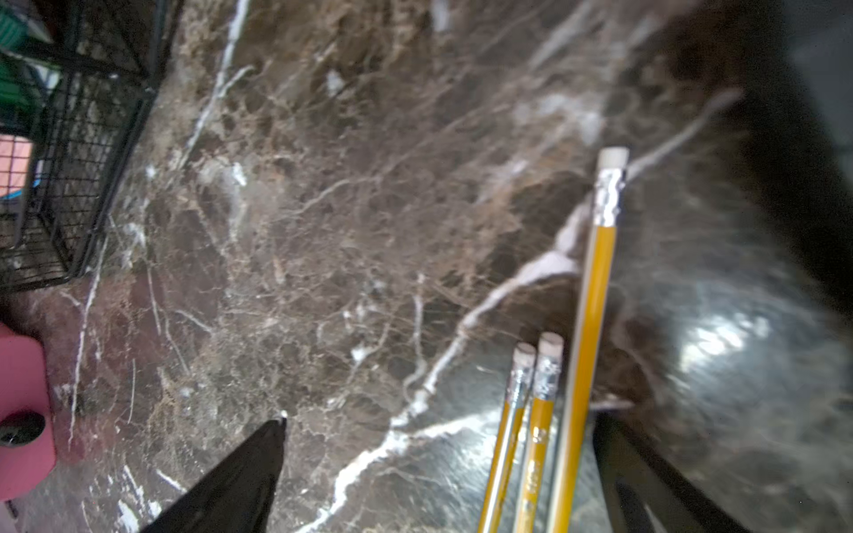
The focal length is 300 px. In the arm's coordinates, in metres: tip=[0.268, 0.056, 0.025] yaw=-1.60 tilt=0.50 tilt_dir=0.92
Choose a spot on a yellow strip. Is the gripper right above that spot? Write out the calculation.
Yellow strip: at (582, 371)
Where the gripper would land: (462, 394)
Offset right in the picture ≈ 0.040 m
Offset up in the picture ≈ 0.021 m
Picture right, in the arm's axes = (cos(yaw), sin(yaw)) = (cos(-1.60), sin(-1.60)) = (-0.029, -1.000)
Picture up, in the arm's axes = (-sin(yaw), cos(yaw)) = (1.000, -0.029)
Move = offset right × picture right + offset up × picture up = 0.040 × (-0.029, -1.000) + 0.021 × (1.000, -0.029) = (0.020, -0.041) m
Goal = tip + move = (0.268, 0.056) + (0.020, -0.041) = (0.288, 0.015) m
Length of the move = √(0.020² + (-0.041)²) = 0.046 m
Lined up (within 0.02 m)? 0.046 ≥ 0.02, so no
